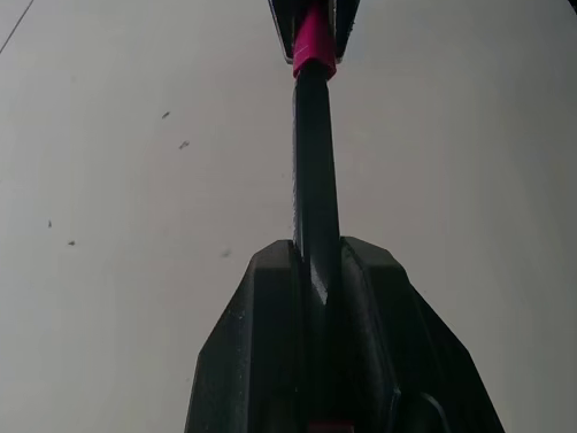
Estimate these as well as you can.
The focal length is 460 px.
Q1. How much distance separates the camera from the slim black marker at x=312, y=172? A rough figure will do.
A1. 97 mm.

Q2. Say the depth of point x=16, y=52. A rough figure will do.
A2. 310 mm.

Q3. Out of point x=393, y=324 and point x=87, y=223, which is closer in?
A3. Point x=393, y=324.

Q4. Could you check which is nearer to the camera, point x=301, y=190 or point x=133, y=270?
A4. Point x=301, y=190.

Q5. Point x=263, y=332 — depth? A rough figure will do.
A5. 64 mm.

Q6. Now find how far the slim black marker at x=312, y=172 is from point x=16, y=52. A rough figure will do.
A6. 309 mm.

